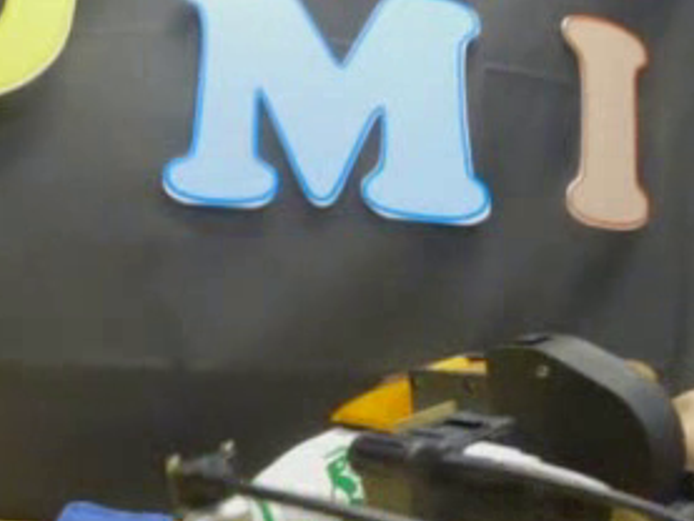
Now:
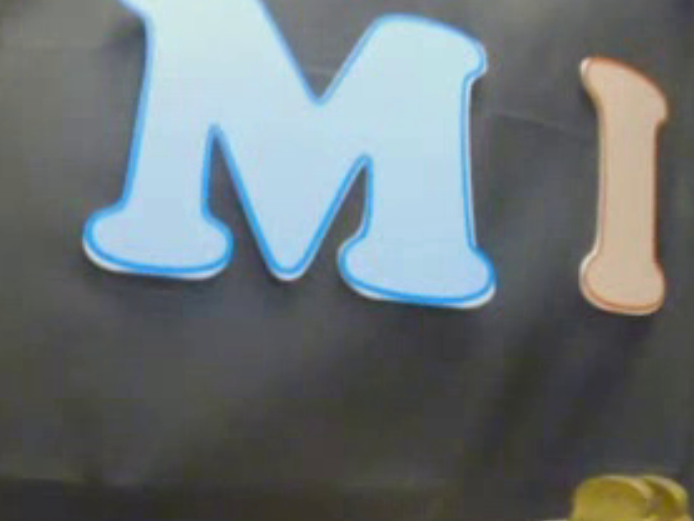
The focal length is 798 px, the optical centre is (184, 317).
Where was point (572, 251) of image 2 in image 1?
[559, 178]
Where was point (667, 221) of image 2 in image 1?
[648, 151]
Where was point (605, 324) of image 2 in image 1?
[593, 238]
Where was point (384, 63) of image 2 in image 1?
[394, 32]
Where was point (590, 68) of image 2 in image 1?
[571, 25]
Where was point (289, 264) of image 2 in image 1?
[323, 194]
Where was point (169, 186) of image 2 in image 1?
[227, 138]
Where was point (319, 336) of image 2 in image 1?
[351, 250]
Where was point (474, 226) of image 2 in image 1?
[474, 160]
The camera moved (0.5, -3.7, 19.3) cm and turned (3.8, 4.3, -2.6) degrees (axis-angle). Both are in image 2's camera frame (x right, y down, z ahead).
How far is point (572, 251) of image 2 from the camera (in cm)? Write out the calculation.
Match in image 1: (559, 178)
Lens distortion: too large to triangulate
Depth ≈ 76.0 cm
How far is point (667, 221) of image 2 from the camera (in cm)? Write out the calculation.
Match in image 1: (648, 151)
Lens distortion: too large to triangulate
Depth ≈ 80.8 cm
